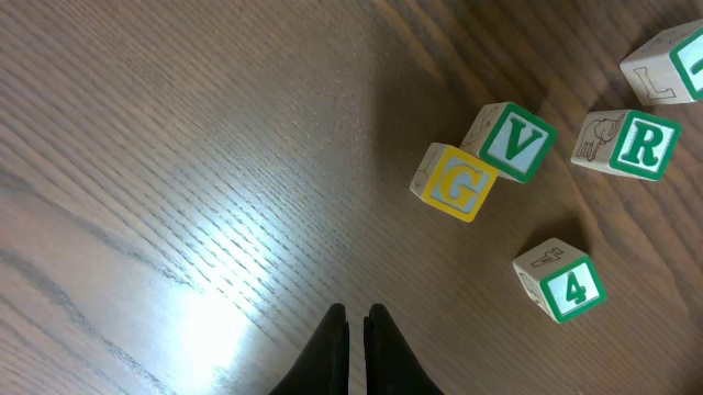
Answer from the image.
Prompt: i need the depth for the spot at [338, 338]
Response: 3.0 inches

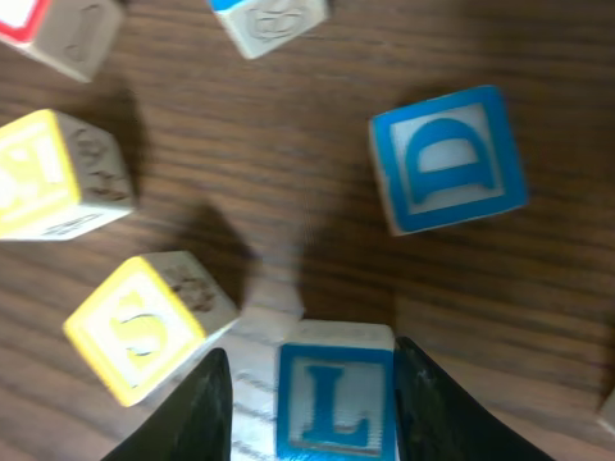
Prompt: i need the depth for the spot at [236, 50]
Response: 5.4 inches

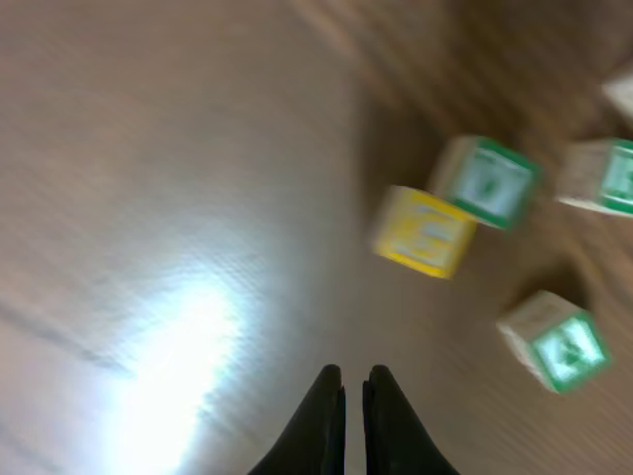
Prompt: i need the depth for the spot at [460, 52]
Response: 7.5 inches

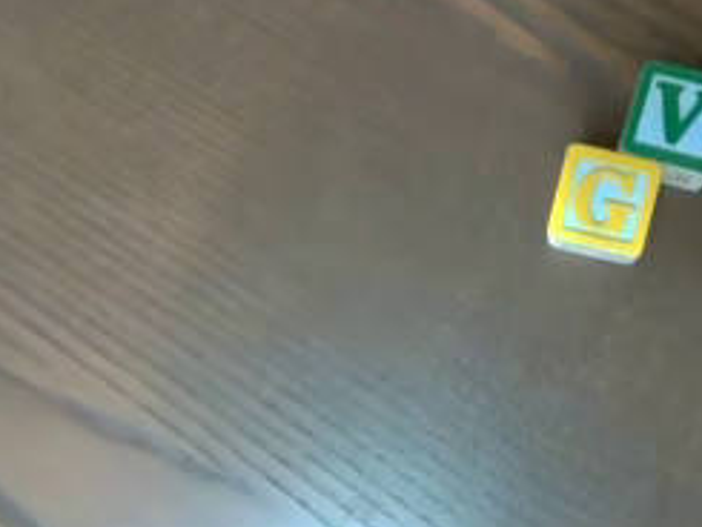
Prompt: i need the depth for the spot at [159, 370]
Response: 13.4 inches

